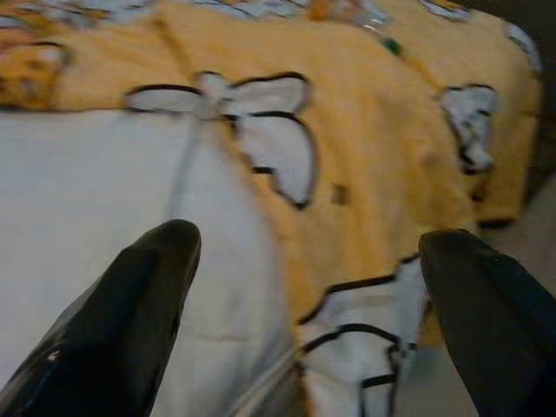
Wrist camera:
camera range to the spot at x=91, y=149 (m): 0.333
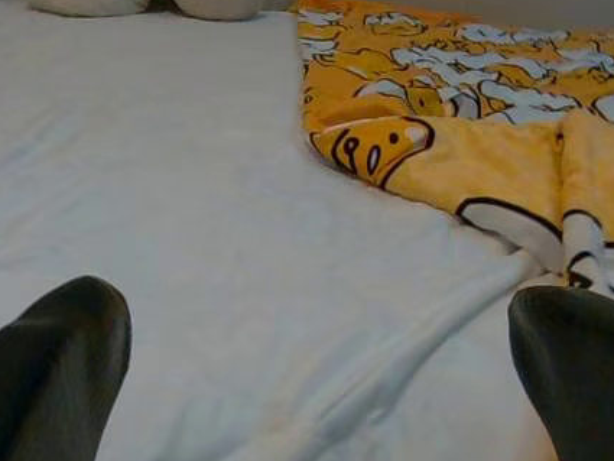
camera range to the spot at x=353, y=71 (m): 0.820
